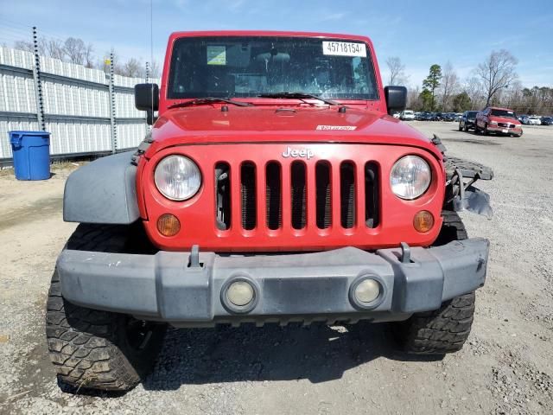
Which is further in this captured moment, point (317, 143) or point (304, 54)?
point (304, 54)

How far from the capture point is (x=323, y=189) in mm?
2168

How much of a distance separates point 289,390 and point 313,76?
7.53 feet

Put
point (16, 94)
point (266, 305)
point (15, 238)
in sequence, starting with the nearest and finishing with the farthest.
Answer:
point (266, 305) < point (15, 238) < point (16, 94)

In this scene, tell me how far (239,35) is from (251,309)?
8.11ft

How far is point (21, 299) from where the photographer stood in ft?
11.3

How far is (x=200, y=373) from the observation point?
2.63m

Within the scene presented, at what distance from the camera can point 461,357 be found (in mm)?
2820

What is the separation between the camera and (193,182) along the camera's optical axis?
6.65 ft

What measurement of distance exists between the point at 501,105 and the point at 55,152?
8386 centimetres

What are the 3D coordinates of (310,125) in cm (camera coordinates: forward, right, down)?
(225, 18, -42)

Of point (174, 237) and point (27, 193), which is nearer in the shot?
point (174, 237)

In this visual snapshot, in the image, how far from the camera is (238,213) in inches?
80.0

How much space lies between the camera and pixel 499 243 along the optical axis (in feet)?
17.0

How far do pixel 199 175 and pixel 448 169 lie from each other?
1.45 metres

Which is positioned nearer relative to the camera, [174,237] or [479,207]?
[174,237]

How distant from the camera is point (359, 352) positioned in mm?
2873

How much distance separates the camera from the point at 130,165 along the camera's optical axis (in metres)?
2.11

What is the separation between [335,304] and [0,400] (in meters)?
1.86

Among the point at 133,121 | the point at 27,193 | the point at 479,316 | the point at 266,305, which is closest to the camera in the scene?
the point at 266,305

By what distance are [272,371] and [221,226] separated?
3.53 feet

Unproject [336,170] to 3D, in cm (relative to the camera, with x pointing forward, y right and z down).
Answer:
(202, 28, -17)

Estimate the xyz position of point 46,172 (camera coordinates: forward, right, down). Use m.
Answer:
(8.72, -4.61, -0.70)
